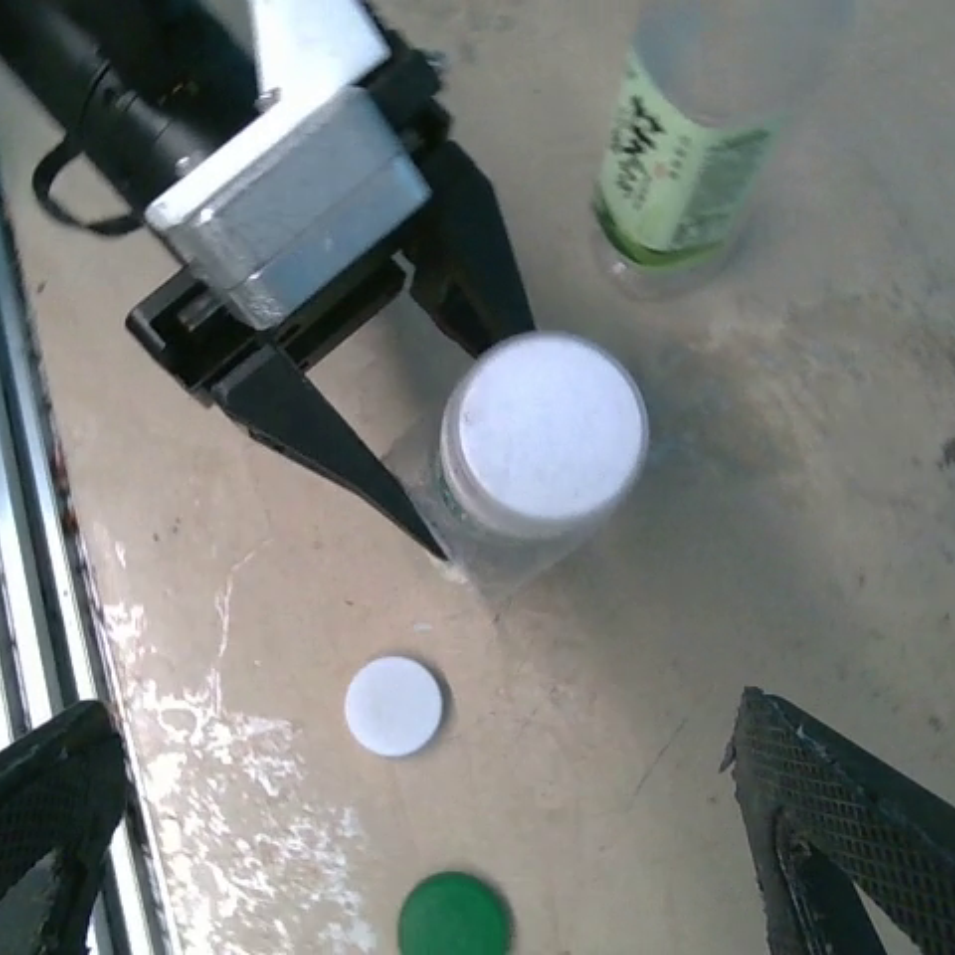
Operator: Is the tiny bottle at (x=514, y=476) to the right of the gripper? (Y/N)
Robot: Y
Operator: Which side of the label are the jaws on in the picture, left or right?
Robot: Left
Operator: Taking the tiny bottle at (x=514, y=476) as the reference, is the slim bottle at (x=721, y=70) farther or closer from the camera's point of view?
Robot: Farther
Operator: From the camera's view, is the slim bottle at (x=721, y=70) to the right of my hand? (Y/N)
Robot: Y
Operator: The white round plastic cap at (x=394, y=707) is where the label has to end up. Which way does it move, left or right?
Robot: Left
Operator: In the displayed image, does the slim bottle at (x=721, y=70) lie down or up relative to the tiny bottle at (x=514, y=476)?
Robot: Up
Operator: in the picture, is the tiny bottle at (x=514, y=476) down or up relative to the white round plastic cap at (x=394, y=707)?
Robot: Up
